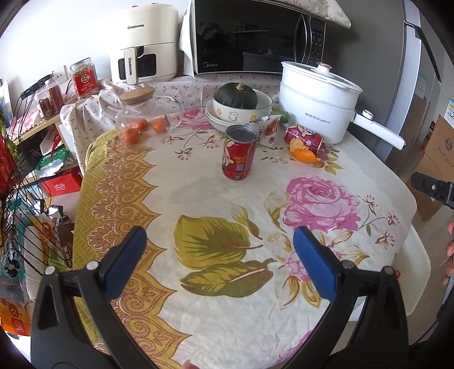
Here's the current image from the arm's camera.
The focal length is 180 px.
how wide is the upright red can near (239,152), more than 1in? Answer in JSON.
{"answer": true}
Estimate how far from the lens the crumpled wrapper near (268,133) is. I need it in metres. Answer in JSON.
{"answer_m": 0.367}
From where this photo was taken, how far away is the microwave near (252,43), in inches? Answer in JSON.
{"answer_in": 15.3}
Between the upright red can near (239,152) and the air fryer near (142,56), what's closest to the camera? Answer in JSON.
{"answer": "upright red can"}
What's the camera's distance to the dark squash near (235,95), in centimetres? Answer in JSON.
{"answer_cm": 35.7}
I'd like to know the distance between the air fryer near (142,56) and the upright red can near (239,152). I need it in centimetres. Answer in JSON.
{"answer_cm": 43.9}
